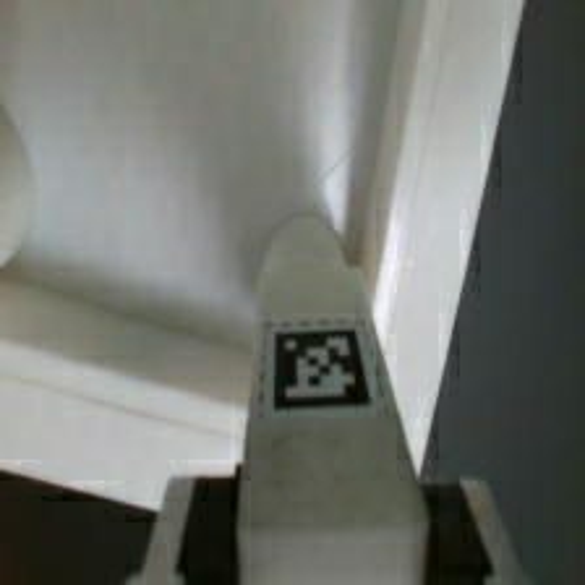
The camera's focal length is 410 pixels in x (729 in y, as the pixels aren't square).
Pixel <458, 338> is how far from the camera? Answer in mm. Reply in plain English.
That's 169 mm.

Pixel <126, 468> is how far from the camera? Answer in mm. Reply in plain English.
That's 139 mm.

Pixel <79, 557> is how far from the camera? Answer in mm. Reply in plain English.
That's 180 mm.

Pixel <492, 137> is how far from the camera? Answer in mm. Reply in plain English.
That's 122 mm.

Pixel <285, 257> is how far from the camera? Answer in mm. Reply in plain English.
That's 123 mm.

